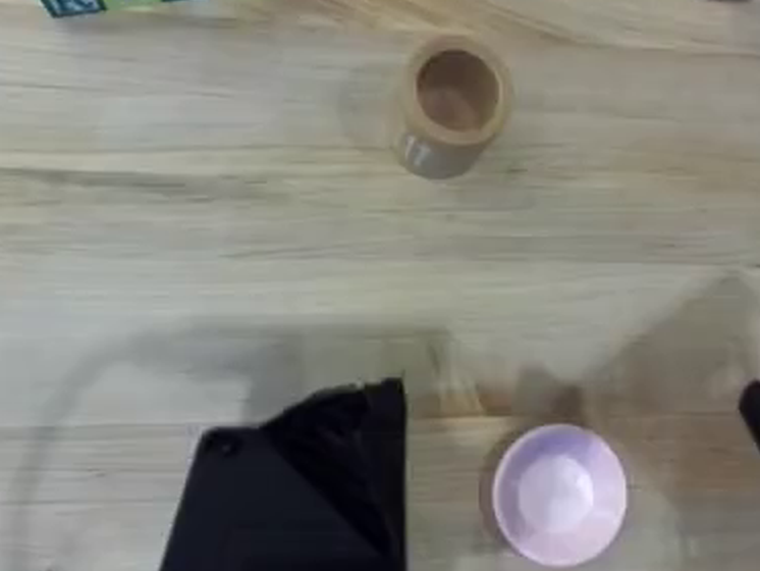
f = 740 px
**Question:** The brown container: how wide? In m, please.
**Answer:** ~0.057 m.

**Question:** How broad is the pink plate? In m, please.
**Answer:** ~0.079 m.

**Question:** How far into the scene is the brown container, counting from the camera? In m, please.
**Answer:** ~0.409 m.

